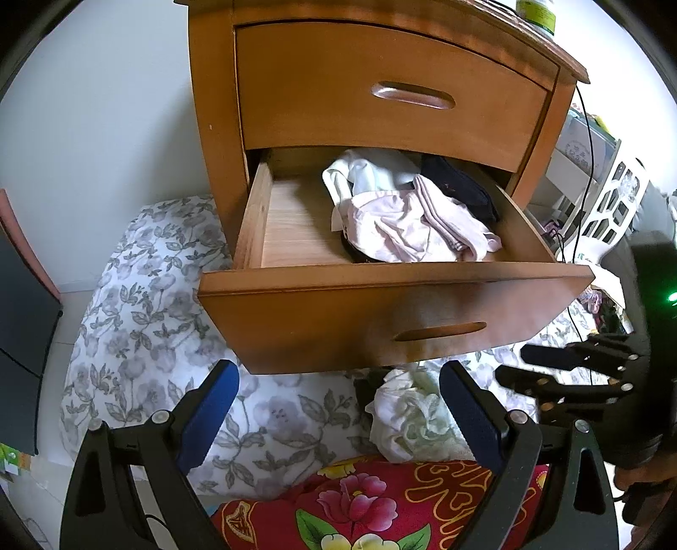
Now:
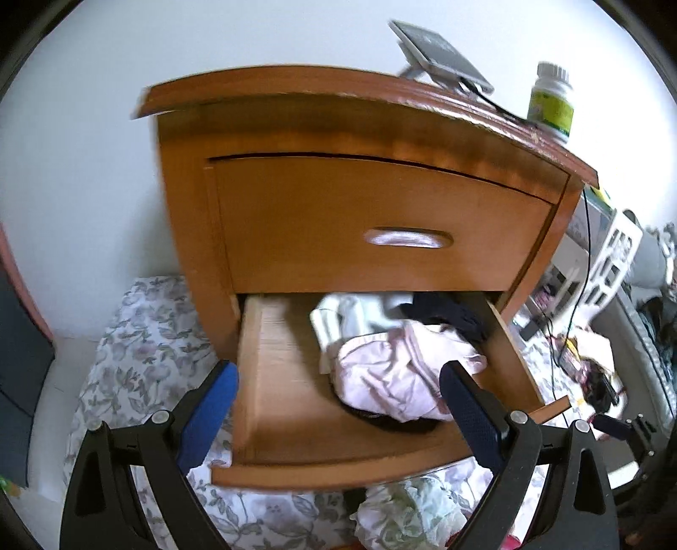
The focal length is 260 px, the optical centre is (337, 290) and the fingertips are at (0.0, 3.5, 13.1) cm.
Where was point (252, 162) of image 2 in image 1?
[270, 27]
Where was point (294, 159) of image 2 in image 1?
[305, 23]
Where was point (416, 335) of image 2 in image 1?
[427, 189]
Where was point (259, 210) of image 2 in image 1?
[274, 66]
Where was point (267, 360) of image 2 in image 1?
[276, 225]
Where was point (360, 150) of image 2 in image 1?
[363, 17]
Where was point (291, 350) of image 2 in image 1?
[301, 216]
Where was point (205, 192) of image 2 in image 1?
[225, 54]
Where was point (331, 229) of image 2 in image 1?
[340, 82]
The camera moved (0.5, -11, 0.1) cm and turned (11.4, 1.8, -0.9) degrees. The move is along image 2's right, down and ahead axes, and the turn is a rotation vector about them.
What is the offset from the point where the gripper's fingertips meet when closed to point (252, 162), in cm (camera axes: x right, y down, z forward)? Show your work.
In image 1: (270, 27)
Lens distortion: too large to triangulate
Depth ≈ 17.9 cm
Right of the camera ≈ -6.7 cm
Down from the camera ≈ -10.1 cm
From the fingertips = (right, down, depth) − fingertips = (-6.7, -10.1, 17.9) − (0.0, 3.5, 13.1) = (-6.7, -13.6, 4.8) cm
Is that point where the fingertips would close? no
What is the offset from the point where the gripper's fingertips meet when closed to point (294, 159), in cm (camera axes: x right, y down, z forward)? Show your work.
In image 1: (305, 23)
Lens distortion: too large to triangulate
Depth ≈ 18.3 cm
Right of the camera ≈ -3.4 cm
Down from the camera ≈ -10.2 cm
From the fingertips = (right, down, depth) − fingertips = (-3.4, -10.2, 18.3) − (0.0, 3.5, 13.1) = (-3.4, -13.7, 5.2) cm
Is that point where the fingertips would close? no
